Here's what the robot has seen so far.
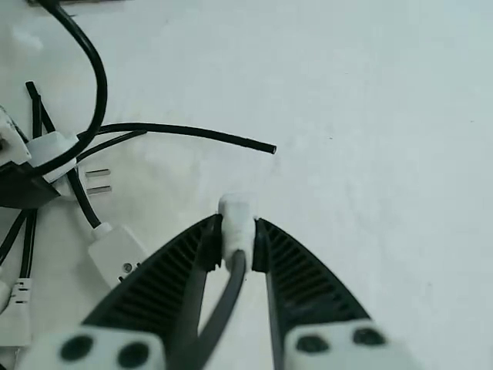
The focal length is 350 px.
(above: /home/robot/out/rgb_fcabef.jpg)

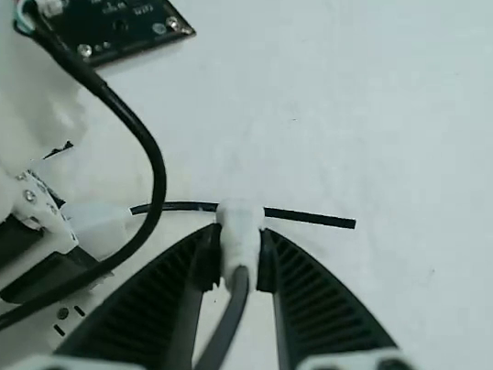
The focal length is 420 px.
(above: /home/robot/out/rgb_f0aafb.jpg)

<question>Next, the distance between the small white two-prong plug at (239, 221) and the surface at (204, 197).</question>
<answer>0.120 m.</answer>
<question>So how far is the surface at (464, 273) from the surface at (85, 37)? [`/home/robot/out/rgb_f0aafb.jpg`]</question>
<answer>0.282 m.</answer>
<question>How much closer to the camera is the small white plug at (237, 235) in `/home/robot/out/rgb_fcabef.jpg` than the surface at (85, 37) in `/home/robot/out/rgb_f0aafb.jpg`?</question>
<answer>0.159 m.</answer>
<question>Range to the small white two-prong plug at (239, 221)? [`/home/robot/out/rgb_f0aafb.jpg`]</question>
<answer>0.132 m.</answer>
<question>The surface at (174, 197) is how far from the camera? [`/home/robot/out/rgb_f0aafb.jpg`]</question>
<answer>0.248 m.</answer>
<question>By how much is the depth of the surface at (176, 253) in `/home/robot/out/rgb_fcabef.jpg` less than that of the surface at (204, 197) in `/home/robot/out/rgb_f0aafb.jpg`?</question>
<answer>0.138 m.</answer>
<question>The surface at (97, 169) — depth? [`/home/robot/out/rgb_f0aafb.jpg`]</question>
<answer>0.253 m.</answer>
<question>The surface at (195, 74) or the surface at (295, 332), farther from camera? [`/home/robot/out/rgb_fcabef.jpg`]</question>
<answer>The surface at (195, 74).</answer>
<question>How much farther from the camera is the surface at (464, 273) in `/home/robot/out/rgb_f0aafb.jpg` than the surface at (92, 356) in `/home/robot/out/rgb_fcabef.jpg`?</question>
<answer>0.168 m.</answer>
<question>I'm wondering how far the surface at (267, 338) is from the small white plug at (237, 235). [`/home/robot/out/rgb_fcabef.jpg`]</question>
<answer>0.120 m.</answer>
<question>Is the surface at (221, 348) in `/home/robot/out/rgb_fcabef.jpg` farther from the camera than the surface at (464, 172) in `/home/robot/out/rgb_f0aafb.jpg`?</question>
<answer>No.</answer>
